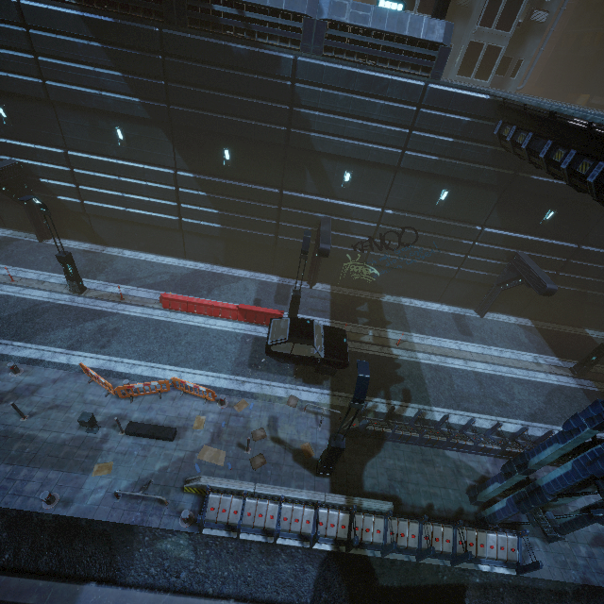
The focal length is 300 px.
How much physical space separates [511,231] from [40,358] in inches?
1005

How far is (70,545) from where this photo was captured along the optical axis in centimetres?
959

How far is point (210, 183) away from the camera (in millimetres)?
17141

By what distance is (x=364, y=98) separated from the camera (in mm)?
14109

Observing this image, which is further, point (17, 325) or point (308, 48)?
point (17, 325)

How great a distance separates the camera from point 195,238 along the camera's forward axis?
64.7 feet

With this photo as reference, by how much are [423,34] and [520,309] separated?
17945 millimetres

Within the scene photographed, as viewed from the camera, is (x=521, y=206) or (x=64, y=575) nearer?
(x=64, y=575)

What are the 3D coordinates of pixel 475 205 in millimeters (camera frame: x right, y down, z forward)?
(9775, -5460, 17047)

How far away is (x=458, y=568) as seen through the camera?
10.2 m

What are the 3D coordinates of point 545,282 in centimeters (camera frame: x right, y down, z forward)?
(1281, -102, 1592)

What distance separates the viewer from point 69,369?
13.3 m

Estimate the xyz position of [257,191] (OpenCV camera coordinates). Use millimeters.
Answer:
(-2556, -6323, 17219)

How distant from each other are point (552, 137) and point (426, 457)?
1350 cm

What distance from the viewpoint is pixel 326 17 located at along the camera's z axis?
12852 mm

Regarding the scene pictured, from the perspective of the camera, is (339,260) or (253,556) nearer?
(253,556)

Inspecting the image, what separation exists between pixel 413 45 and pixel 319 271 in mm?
12342

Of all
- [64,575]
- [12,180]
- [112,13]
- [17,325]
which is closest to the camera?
[64,575]

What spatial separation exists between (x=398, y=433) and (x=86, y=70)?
71.3 ft

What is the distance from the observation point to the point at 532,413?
608 inches

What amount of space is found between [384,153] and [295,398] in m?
13.0

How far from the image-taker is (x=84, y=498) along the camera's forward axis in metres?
9.94

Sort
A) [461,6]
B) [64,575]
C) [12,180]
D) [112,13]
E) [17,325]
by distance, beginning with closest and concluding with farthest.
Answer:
[64,575] → [112,13] → [17,325] → [12,180] → [461,6]
